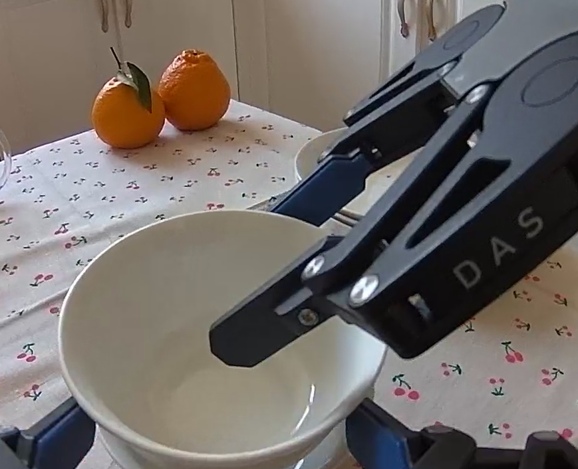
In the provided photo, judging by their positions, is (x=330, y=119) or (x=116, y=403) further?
(x=330, y=119)

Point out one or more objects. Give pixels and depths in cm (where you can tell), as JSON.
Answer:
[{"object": "plain white bowl", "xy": [211, 312]}, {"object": "white plate", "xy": [317, 151]}, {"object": "cherry-print tablecloth", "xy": [68, 210], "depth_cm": 39.8}]

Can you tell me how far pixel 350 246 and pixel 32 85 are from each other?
3.918 feet

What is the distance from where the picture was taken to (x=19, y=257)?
340 millimetres

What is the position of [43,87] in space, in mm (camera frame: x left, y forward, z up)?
(589, 1079, 379)

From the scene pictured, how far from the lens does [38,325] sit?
279 millimetres

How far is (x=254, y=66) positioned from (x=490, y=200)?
143.0 cm

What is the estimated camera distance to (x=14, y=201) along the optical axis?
0.42m

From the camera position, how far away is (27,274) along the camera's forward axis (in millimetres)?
324

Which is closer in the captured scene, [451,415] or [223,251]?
[223,251]

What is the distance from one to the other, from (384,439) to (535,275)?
27.0 cm

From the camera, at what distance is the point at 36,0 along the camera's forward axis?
0.97 meters

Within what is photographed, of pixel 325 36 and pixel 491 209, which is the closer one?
pixel 491 209

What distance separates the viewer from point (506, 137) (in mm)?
92

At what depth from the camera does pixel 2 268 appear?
0.33m

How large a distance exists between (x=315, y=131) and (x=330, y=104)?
29.42 inches

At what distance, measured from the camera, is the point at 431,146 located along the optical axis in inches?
4.47

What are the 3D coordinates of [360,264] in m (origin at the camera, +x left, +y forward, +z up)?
(-0.016, 0.110, -0.007)
